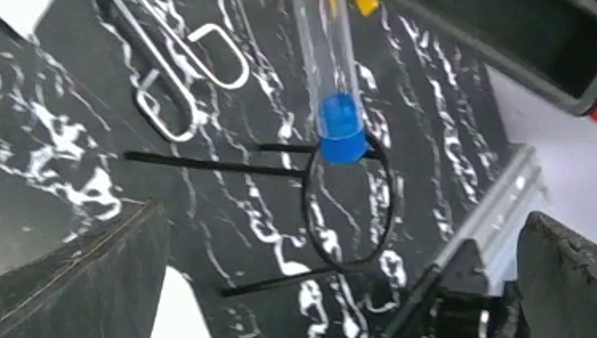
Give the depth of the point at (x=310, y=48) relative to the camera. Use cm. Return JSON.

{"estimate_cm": 17.9}

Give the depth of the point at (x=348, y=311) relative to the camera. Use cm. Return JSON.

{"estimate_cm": 57.0}

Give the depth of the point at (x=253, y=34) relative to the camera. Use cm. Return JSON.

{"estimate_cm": 50.1}

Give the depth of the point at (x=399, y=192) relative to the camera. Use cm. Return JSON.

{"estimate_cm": 63.4}

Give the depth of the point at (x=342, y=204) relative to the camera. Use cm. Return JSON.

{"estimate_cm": 57.1}

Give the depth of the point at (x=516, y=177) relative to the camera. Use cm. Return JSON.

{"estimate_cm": 81.2}

